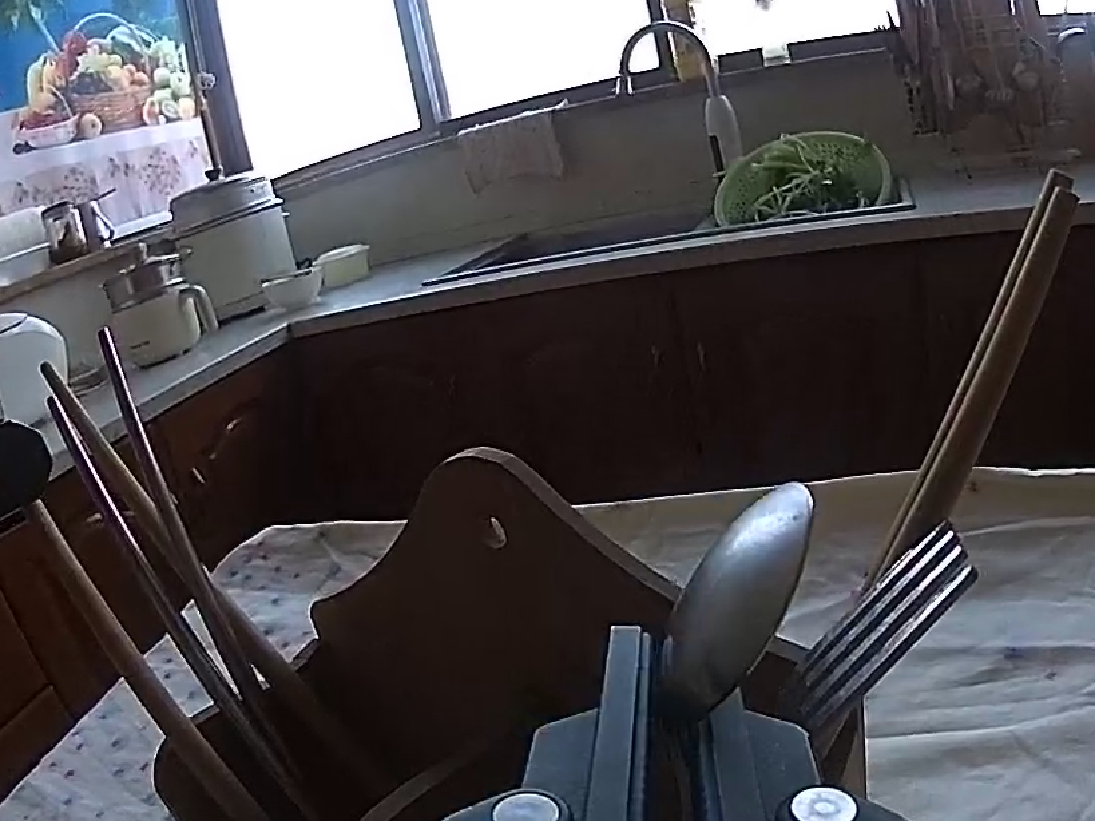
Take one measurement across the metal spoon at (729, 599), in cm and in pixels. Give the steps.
Real size ≈ 1.3 cm
Opposite edges: (690, 579), (779, 624)
Apparent size = sqrt((779 - 690)^2 + (624 - 579)^2) = 100 px
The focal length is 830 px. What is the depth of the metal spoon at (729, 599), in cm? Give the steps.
Distance from the camera = focal length * real size / apparent size = 830 * 1.3 / 100 = 10.8 cm
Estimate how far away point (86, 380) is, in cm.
129.4
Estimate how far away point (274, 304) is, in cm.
153.2
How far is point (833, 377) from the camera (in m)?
1.176
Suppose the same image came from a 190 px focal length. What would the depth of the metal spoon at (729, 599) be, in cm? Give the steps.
Distance from the camera = focal length * real size / apparent size = 190 * 1.3 / 100 = 2.5 cm
